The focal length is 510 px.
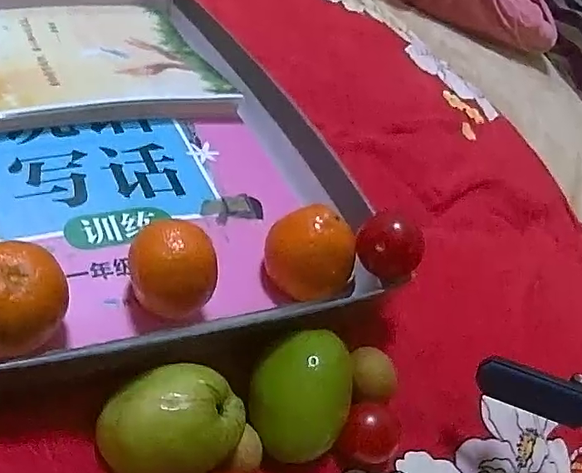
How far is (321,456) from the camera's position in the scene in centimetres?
20.2

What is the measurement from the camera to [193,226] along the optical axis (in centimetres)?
19.3

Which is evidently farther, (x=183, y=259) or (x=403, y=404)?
(x=403, y=404)

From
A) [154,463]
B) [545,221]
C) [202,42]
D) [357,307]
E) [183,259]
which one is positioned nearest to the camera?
[154,463]

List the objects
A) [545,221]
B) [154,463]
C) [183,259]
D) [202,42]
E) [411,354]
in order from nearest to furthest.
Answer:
[154,463] → [183,259] → [411,354] → [202,42] → [545,221]

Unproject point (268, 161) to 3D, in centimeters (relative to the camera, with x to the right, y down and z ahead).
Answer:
(-1.2, -4.4, 30.2)

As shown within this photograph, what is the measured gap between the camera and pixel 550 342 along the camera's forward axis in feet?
1.04

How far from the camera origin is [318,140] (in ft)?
0.94

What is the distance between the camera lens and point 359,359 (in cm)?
22.2

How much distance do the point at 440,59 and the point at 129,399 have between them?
1.694 feet

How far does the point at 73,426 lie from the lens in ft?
0.52

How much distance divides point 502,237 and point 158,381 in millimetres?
301

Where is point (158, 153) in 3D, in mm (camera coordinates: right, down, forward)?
(-67, -45, 265)

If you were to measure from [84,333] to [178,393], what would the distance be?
2.06 inches

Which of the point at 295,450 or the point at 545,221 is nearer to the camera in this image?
the point at 295,450

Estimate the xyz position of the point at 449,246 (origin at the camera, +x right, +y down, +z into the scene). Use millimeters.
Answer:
(105, 2, 328)

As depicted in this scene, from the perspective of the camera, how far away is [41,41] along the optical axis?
0.945 ft

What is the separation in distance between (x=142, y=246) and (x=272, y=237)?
0.211 ft

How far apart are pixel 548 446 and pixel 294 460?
0.570 feet

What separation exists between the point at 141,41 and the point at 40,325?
244 millimetres

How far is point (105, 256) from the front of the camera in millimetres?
207

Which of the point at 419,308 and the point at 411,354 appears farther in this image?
the point at 419,308

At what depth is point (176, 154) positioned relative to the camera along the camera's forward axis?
0.887ft
